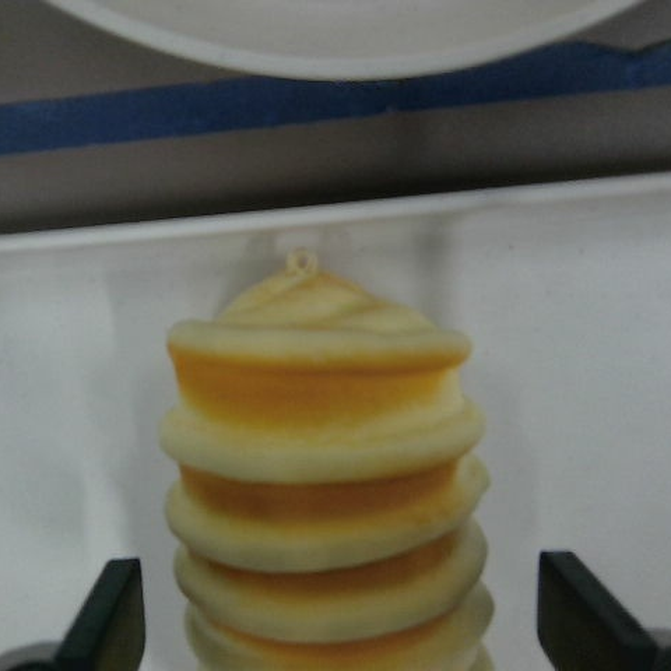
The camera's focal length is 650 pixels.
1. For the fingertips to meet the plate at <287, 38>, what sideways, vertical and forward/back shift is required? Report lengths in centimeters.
left: 1.2 centimeters, then up: 11.4 centimeters, then back: 3.9 centimeters
